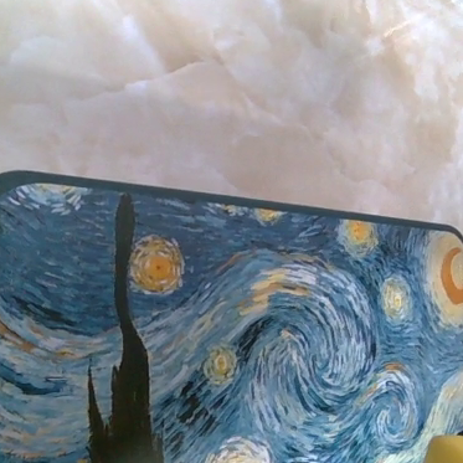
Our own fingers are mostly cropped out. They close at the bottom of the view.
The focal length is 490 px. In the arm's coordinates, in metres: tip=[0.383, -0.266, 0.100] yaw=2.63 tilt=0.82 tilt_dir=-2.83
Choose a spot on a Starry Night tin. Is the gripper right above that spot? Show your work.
Starry Night tin: pixel (178, 380)
Going straight down, the gripper lands at: (157, 448)
Offset right in the picture ≈ 0.004 m
Offset up in the picture ≈ 0.014 m
Picture right, in the arm's axes = (cos(yaw), sin(yaw)) = (cos(2.63), sin(2.63)) = (-0.872, 0.490)
Picture up, in the arm's axes = (-sin(yaw), cos(yaw)) = (-0.490, -0.872)
Move = offset right × picture right + offset up × picture up = 0.004 × (-0.872, 0.490) + 0.014 × (-0.490, -0.872) = (-0.010, -0.010) m
Target = tip + move = (0.383, -0.266) + (-0.010, -0.010) = (0.373, -0.276) m
Length of the move = √((-0.010)² + (-0.010)²) = 0.014 m
Lined up (within 0.02 m)? 0.014 < 0.02, so yes
